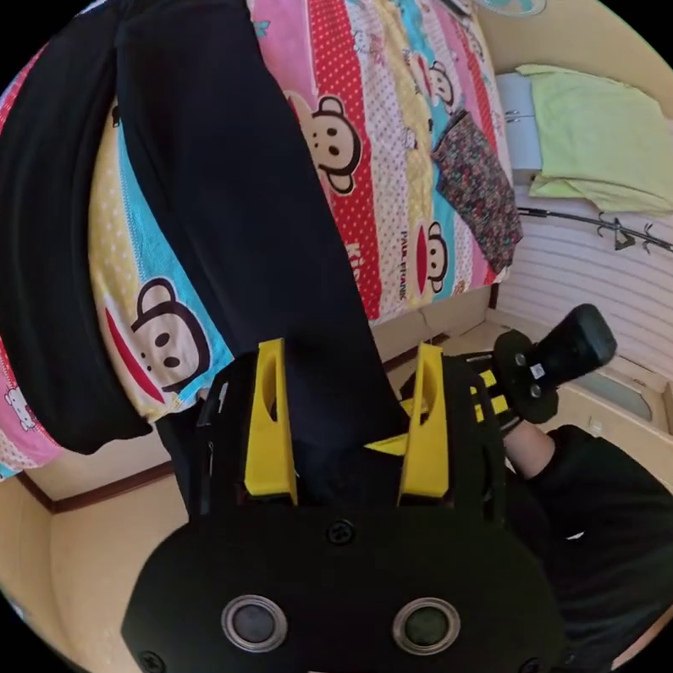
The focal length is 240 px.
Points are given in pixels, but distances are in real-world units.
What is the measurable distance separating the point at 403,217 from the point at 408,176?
86mm

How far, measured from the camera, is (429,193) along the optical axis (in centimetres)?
41.5

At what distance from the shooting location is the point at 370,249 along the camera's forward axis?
381 millimetres

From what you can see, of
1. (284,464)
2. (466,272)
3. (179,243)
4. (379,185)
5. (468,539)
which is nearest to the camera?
(468,539)

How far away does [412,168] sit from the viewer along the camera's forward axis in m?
0.375

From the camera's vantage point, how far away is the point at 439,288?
1.666 feet

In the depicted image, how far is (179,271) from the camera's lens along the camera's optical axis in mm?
234

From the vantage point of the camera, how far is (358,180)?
330mm

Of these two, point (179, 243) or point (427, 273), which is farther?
point (427, 273)

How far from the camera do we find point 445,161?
39.6 cm

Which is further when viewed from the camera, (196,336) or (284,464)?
(196,336)

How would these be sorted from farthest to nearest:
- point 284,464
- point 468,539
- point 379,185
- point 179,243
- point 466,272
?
point 466,272
point 379,185
point 179,243
point 284,464
point 468,539

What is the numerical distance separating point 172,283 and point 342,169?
0.921 ft

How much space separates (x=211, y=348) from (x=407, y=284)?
14.37 inches

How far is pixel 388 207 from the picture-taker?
0.378 meters

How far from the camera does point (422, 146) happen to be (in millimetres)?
365

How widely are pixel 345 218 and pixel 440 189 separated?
0.263 meters

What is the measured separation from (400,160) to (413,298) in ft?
0.896

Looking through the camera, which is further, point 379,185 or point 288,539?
point 379,185

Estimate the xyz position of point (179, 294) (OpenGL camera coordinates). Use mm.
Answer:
(-181, 50, -240)

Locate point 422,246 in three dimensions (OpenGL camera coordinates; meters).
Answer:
(0.171, 0.184, -0.443)

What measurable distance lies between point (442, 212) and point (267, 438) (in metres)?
0.546

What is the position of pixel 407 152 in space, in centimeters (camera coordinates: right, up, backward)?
(12.6, 34.7, -35.6)
